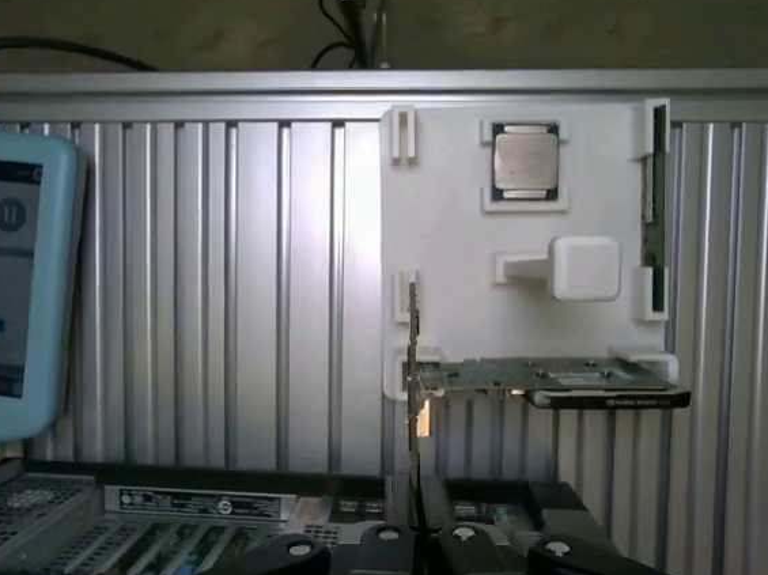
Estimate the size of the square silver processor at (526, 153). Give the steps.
True span ~ 4.9 cm
Edges: (526, 125), (526, 197)
Span in pixels = 197 - 125 = 72 px
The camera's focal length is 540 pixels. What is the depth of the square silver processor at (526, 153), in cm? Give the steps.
Distance from the camera = focal length * true span / span in pixels = 540 * 4.9 / 72 = 36.8 cm
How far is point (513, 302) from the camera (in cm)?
37.5
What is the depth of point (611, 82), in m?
0.374
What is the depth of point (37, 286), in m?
0.369
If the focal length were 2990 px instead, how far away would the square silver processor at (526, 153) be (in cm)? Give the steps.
Distance from the camera = focal length * true span / span in pixels = 2990 * 4.9 / 72 = 203.5 cm
